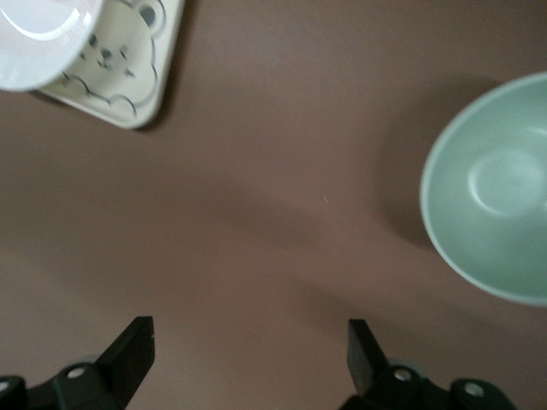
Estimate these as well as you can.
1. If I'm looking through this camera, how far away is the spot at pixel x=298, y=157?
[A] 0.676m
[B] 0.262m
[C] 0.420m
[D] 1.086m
B
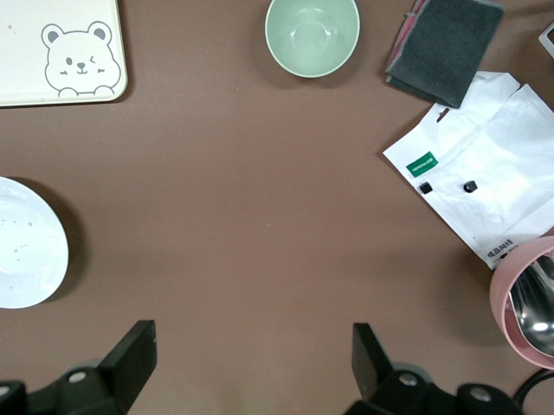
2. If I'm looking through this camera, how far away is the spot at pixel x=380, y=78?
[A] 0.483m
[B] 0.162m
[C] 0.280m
A
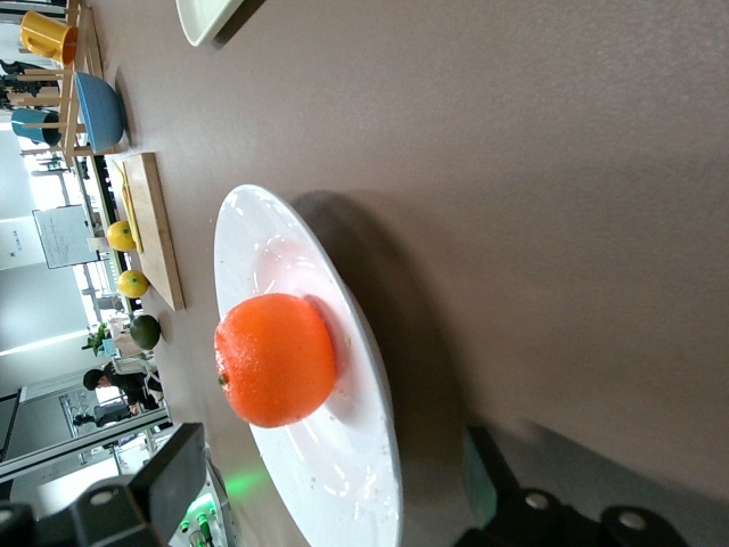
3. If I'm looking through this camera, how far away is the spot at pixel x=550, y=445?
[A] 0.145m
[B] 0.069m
A
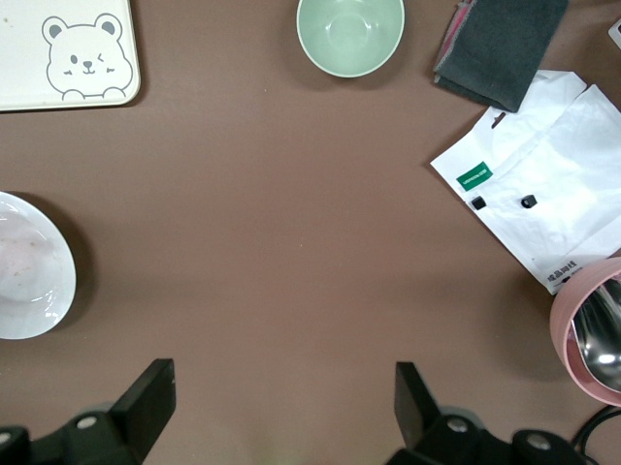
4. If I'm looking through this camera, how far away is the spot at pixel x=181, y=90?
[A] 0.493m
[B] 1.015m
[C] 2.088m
A
